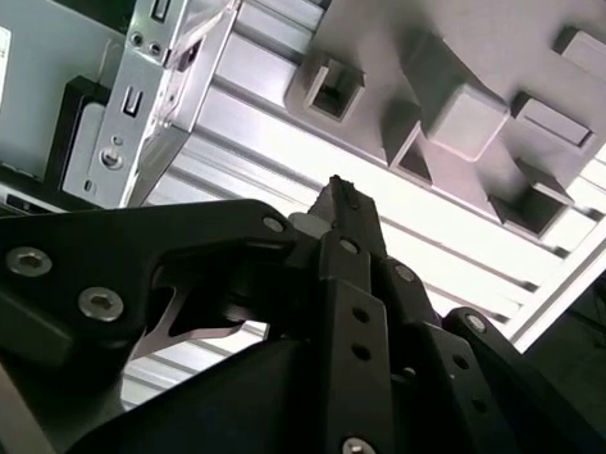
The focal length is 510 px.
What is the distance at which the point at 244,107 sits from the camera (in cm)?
36.8

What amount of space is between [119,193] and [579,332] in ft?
5.197

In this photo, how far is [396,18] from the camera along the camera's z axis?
1.076 feet

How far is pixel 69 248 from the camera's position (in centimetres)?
8.2

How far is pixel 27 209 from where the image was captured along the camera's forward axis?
22.5 cm

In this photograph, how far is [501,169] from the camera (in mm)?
375

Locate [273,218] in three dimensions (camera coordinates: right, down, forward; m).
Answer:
(-0.007, -0.002, 0.117)

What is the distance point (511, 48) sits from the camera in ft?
1.087

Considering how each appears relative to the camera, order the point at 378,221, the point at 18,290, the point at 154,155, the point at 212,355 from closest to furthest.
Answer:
1. the point at 18,290
2. the point at 378,221
3. the point at 154,155
4. the point at 212,355

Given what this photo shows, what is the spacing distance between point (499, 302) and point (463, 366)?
1.249 ft

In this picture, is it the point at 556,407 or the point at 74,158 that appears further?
the point at 74,158

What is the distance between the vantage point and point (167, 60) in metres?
0.186

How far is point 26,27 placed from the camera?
0.641 feet

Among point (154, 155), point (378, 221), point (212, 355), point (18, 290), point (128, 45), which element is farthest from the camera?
point (212, 355)

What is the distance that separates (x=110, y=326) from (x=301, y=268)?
0.049 m

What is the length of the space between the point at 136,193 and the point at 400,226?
8.53 inches

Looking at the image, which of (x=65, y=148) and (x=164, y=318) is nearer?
(x=164, y=318)

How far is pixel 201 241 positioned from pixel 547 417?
0.239 ft

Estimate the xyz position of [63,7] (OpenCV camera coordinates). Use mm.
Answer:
(-90, -82, 192)

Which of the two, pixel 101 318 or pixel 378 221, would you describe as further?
pixel 378 221

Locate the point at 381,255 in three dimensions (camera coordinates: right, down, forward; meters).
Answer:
(0.020, 0.007, 0.127)

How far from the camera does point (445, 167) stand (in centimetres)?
37.6

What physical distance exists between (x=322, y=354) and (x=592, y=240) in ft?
1.319
